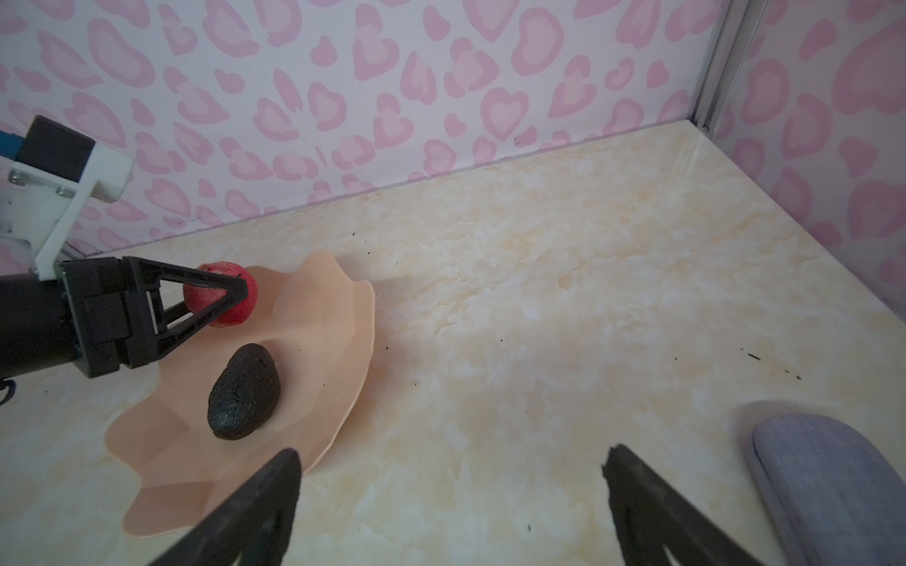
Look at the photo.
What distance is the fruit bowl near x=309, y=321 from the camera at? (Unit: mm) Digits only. 368
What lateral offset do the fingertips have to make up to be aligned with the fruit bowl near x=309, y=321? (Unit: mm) left: 159
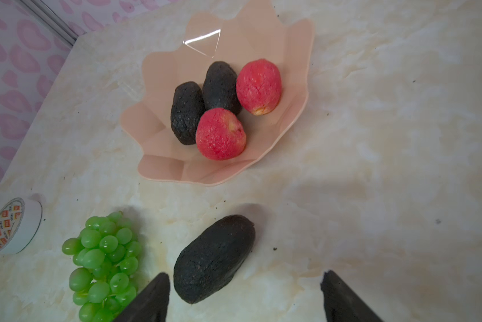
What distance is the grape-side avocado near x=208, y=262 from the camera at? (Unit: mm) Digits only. 175
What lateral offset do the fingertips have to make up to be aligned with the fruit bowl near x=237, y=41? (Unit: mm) left: 6
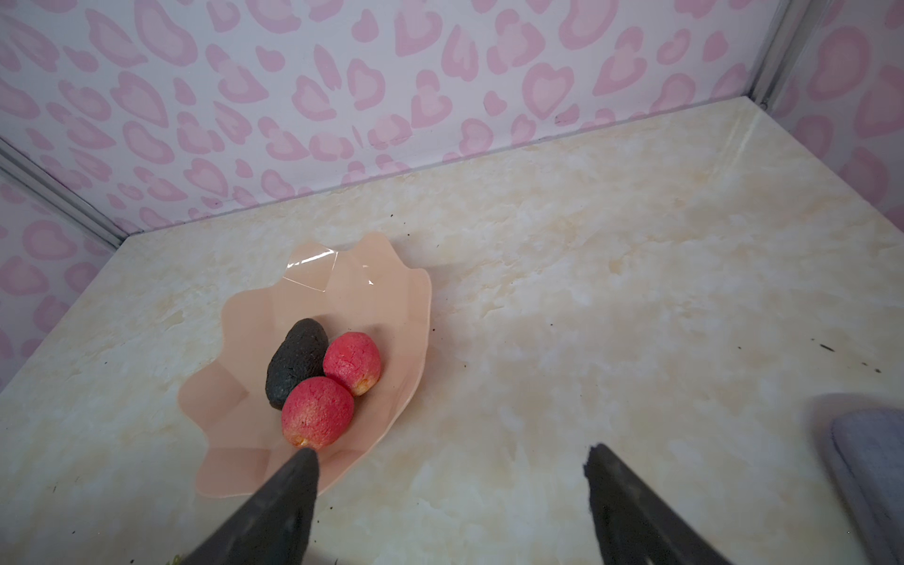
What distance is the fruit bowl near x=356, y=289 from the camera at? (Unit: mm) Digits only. 375
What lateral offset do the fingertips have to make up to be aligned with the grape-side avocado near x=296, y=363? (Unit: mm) left: 142
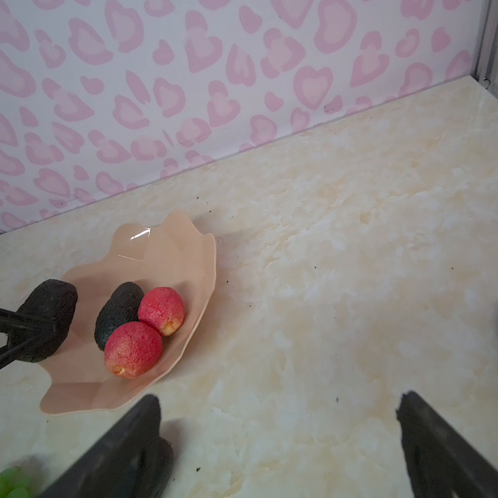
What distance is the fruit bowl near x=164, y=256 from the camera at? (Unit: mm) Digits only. 418
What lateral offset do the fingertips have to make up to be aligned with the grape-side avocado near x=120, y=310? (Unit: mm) left: 190
